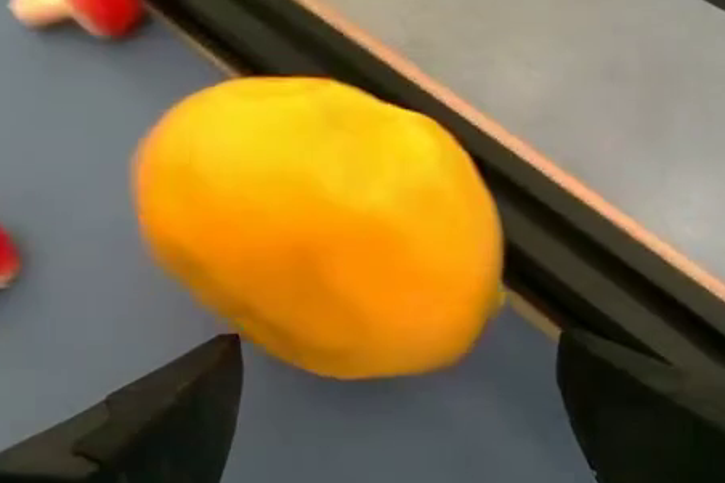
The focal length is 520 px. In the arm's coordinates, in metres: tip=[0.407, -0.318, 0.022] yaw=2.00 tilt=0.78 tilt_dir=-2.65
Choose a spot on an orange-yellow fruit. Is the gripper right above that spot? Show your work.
Orange-yellow fruit: pixel (318, 225)
Spot straight below the gripper: (392, 360)
Error right in the picture ≈ -0.012 m
Error up in the picture ≈ 0.011 m
Picture right, in the arm's axes = (cos(yaw), sin(yaw)) = (cos(2.00), sin(2.00)) = (-0.416, 0.909)
Picture up, in the arm's axes = (-sin(yaw), cos(yaw)) = (-0.909, -0.416)
Move = error right × picture right + error up × picture up = -0.012 × (-0.416, 0.909) + 0.011 × (-0.909, -0.416) = (-0.005, -0.015) m
Target = tip + move = (0.407, -0.318) + (-0.005, -0.015) = (0.402, -0.333) m
Length of the move = √((-0.005)² + (-0.015)²) = 0.016 m
Lined up (within 0.02 m)? 0.016 < 0.02, so yes
